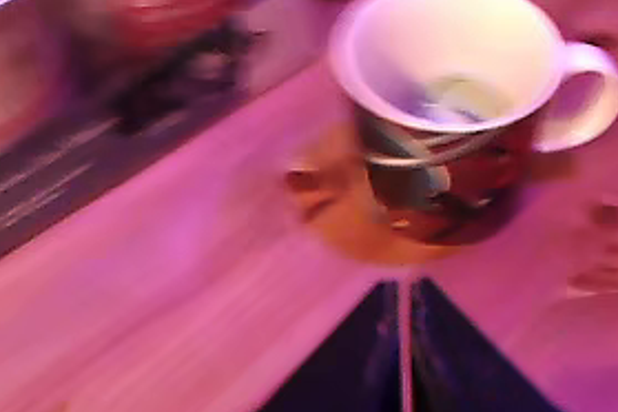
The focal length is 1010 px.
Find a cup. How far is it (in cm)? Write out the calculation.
Pixel: (459, 80)
Opposite edges: (365, 165), (542, 11)
Size in pixels = sqrt((542 - 365)**2 + (165 - 11)**2) = 235 px
Actual size ~ 8.9 cm
Depth = focal length * actual size / size in pixels = 1010 * 8.9 / 235 = 38.3 cm
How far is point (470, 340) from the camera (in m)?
0.11
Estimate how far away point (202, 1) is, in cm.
40.2
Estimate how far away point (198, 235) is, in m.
0.41
